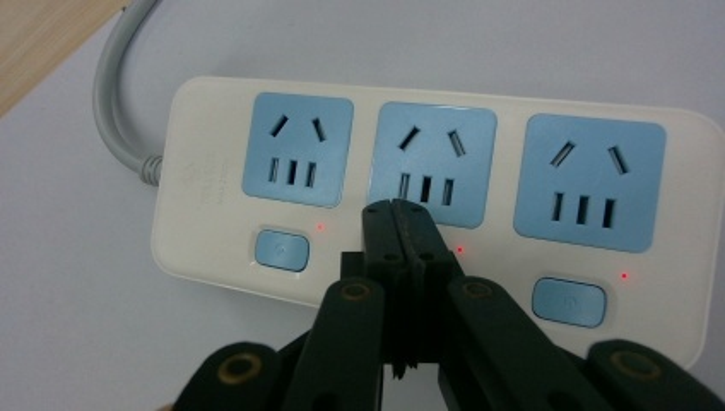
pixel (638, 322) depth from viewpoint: 4 inches
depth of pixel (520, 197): 4 inches
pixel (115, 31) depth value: 7 inches
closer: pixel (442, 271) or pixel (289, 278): pixel (442, 271)
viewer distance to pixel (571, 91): 5 inches
